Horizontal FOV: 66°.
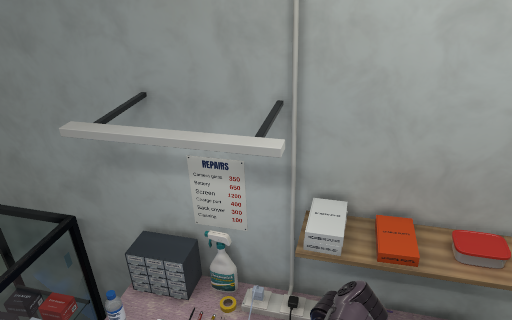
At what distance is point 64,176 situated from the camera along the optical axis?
62.35 inches

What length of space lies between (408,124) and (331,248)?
418 millimetres

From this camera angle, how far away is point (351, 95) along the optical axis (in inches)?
44.32

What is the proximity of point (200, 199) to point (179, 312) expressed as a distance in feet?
1.396

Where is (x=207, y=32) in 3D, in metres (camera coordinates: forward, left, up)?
(1.149, 0.141, 0.372)

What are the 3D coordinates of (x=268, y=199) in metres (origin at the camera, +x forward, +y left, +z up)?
(1.374, -0.044, -0.138)

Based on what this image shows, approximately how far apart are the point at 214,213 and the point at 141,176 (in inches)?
12.11

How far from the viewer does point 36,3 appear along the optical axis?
4.100ft

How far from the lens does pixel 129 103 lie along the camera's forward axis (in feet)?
3.967

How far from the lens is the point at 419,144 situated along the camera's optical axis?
1.141 metres

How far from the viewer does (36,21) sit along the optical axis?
1.280 m

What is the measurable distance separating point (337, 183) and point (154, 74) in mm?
684

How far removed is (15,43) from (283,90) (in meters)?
0.937

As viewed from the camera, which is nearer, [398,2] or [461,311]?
[398,2]

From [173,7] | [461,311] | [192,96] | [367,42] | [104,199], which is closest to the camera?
[367,42]

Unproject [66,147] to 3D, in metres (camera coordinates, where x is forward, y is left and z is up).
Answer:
(1.507, 0.725, 0.048)

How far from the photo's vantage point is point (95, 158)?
1.495 meters

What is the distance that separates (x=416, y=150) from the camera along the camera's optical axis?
1.152 meters

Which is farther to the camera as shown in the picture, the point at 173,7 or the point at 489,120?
the point at 173,7

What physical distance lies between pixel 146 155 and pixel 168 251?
1.210 ft

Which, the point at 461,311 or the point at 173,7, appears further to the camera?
the point at 461,311

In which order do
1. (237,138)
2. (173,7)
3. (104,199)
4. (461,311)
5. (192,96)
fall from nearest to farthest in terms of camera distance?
(237,138), (173,7), (192,96), (461,311), (104,199)

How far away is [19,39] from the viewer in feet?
4.365
